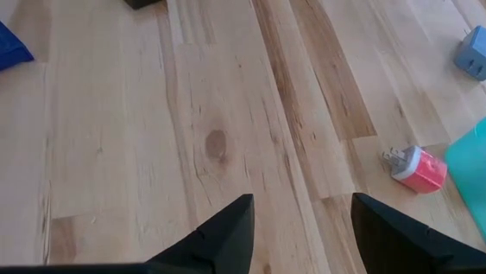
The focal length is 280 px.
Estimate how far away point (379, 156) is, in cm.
26.3
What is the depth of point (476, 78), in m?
0.347
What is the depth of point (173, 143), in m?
0.217
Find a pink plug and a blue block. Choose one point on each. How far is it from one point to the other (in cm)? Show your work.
Pink plug: at (419, 169), depth ~ 23.3 cm
Blue block: at (480, 54), depth ~ 32.8 cm
Difference in the image plane ~ 17.8 cm
Depth difference = 32.8 - 23.3 = 9.5 cm
Straight-line distance = sqrt(difference in the image plane**2 + depth difference**2) = sqrt(17.8**2 + 9.5**2) = 20.2 cm
